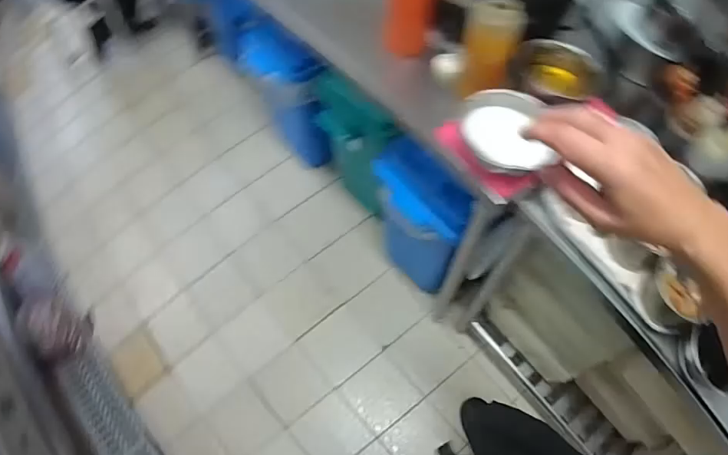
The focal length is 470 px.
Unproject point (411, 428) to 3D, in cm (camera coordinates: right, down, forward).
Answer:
(15.8, 69.5, 152.8)

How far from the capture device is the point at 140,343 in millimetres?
1725

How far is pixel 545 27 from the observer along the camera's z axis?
95.5cm

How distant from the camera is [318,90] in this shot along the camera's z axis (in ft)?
4.648

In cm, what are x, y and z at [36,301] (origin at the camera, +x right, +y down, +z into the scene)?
(-140.9, 24.5, 164.5)

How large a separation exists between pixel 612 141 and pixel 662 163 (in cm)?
4.4

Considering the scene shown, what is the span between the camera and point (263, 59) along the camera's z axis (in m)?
1.503

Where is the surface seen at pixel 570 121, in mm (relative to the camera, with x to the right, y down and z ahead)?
(156, -87, 335)

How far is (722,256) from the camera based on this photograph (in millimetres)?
279

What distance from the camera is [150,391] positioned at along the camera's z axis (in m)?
1.654

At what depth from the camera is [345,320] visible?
1.677 metres

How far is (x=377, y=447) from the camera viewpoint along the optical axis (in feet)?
4.932

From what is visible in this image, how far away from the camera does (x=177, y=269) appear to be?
1902mm
